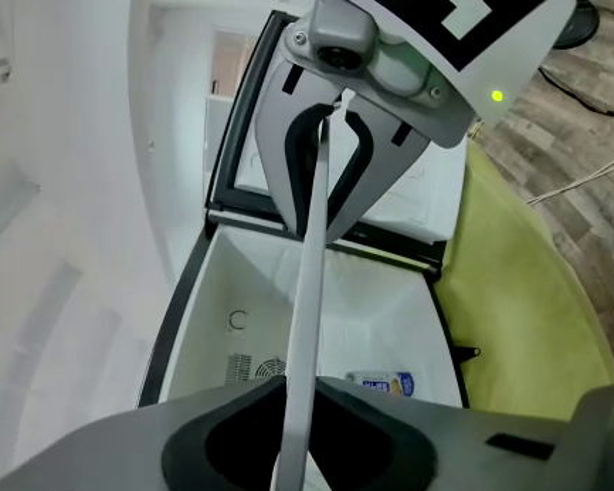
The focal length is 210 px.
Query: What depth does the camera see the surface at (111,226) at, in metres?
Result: ~1.655 metres
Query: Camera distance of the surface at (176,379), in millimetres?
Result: ~181 millimetres
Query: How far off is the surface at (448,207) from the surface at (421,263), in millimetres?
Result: ~128 millimetres
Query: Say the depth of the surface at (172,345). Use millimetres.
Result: ~191 millimetres
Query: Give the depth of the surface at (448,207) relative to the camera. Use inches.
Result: ~14.0 inches
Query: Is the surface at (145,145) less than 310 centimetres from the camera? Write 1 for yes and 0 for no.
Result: 1
